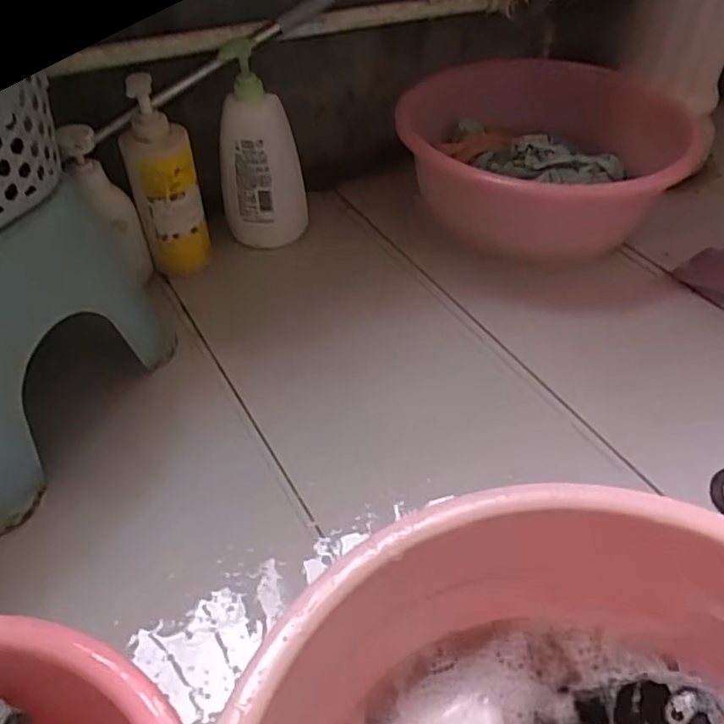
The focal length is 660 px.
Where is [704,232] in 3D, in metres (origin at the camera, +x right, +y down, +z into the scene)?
(0.464, -0.176, 0.893)

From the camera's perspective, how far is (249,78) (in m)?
0.757

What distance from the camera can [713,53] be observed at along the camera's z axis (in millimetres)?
865

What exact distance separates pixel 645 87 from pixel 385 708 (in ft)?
2.804

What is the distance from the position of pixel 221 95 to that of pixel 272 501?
1.576 ft

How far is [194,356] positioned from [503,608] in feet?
1.477

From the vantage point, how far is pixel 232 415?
29.73 inches

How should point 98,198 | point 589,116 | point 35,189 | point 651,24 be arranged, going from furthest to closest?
point 589,116
point 651,24
point 98,198
point 35,189

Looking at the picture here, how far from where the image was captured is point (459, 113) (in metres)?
0.943

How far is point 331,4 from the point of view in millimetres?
828

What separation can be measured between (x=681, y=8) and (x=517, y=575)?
0.752m

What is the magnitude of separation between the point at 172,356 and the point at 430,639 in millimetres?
449

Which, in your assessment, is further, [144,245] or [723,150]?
[723,150]

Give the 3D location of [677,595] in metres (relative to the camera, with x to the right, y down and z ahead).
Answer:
(0.212, 0.157, 0.443)

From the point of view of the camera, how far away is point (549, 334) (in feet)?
2.569

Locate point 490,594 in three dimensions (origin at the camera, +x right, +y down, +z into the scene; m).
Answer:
(0.091, 0.164, 0.466)

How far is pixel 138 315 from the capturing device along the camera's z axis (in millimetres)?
712

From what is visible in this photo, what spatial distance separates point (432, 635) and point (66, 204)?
0.491 meters

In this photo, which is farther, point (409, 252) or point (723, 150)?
point (723, 150)

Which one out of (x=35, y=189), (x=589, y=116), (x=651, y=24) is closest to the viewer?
(x=35, y=189)

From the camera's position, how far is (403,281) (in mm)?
895

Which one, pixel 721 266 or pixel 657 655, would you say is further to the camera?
pixel 721 266

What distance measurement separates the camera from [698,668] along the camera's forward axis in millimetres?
449
